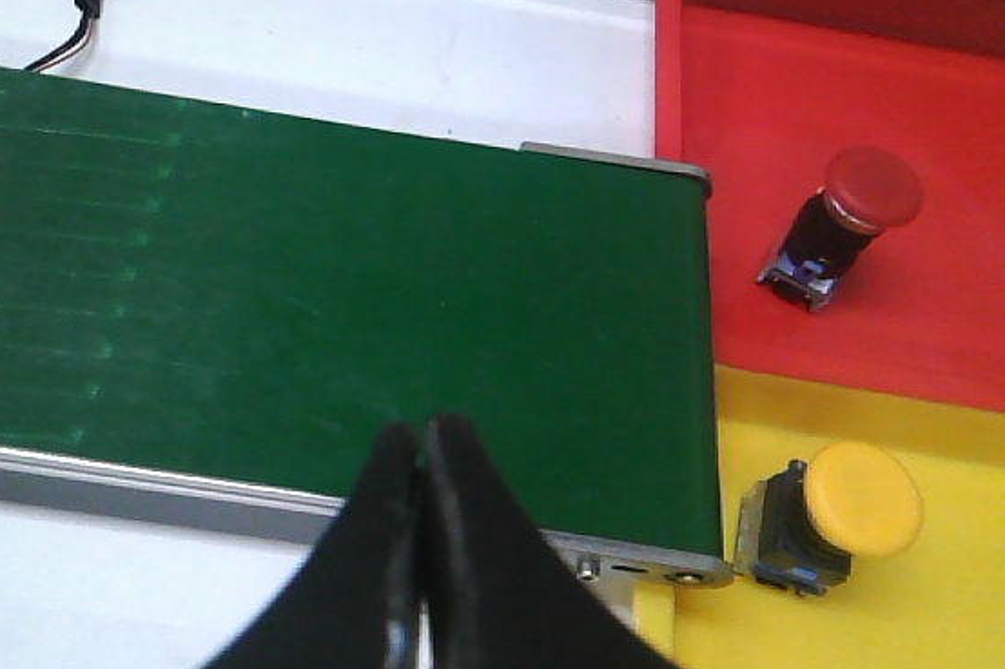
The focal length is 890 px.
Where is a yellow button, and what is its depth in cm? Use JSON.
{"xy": [844, 508], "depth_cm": 28.9}
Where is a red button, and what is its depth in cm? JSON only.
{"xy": [855, 209], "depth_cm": 35.5}
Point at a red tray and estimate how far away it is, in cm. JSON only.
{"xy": [788, 71], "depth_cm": 48.9}
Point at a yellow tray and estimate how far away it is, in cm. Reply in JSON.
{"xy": [933, 631], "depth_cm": 34.4}
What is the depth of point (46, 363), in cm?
29.6
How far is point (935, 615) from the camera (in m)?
0.347
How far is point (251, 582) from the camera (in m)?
0.333
